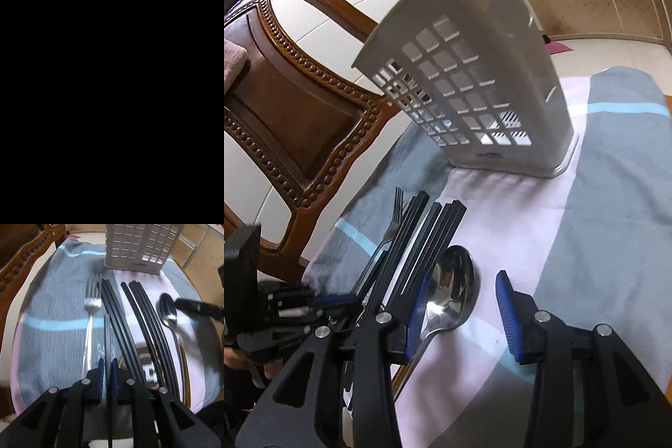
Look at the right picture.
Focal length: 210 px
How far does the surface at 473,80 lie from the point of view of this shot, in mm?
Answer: It's 107 mm away.
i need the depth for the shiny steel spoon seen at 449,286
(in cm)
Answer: Approximately 14.2 cm.
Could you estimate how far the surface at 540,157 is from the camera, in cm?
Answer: It's roughly 13.8 cm from the lens.
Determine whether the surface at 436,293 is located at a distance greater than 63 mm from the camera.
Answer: yes
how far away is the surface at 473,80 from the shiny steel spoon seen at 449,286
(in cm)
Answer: Just about 13.5 cm.
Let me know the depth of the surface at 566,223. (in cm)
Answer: 12.0 cm, roughly.
